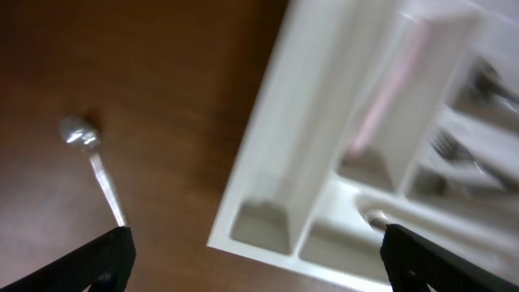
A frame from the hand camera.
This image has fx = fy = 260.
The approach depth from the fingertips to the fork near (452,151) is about 21 cm.
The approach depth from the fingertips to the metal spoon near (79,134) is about 19 cm.
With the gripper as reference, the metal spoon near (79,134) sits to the left.
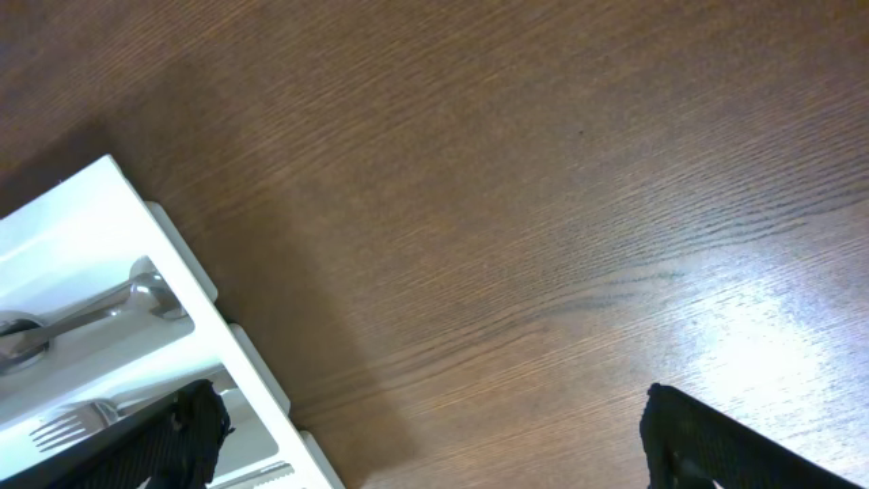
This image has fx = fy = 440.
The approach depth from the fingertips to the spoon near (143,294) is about 22 cm.
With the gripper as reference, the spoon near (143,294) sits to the left.
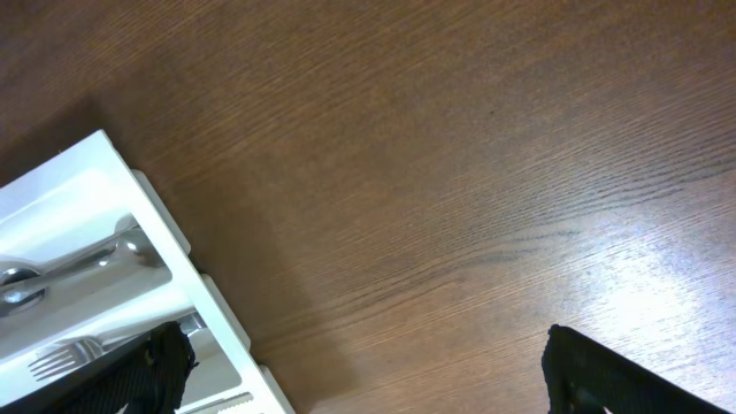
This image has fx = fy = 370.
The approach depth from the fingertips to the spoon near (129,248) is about 22 cm.
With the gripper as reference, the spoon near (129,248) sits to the left.
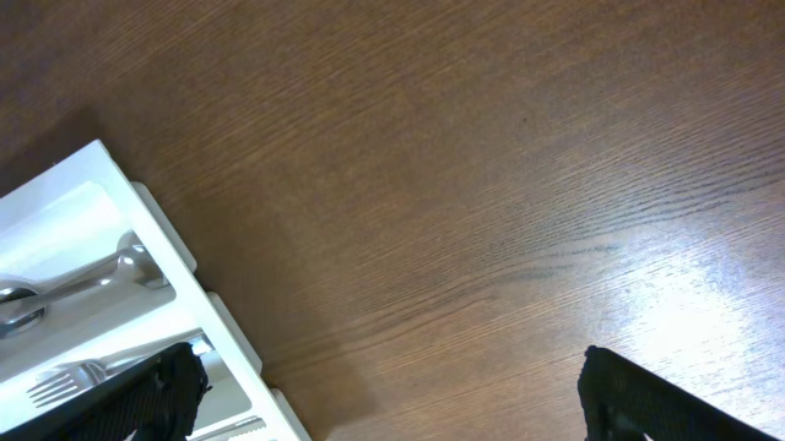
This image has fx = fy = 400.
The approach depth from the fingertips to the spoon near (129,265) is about 22 cm.
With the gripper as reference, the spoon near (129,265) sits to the left.
